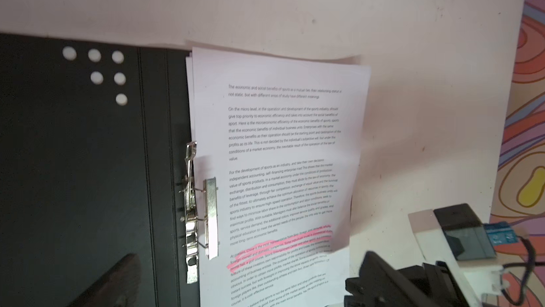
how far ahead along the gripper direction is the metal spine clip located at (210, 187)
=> 9.1 centimeters
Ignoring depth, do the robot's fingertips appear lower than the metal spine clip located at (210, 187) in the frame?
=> yes
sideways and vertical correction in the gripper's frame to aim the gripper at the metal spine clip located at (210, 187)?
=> 2.8 centimeters to the left, 2.9 centimeters down
